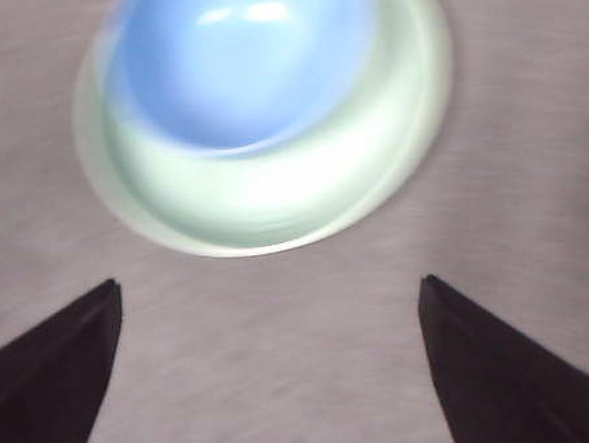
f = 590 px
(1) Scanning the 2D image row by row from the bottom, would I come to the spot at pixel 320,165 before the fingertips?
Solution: No
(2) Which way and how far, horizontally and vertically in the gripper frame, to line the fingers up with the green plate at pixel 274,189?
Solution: Right by 0.2 cm, down by 6.5 cm
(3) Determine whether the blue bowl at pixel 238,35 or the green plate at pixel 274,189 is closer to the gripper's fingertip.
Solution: The green plate
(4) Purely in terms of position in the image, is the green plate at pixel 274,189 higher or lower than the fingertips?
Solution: Higher
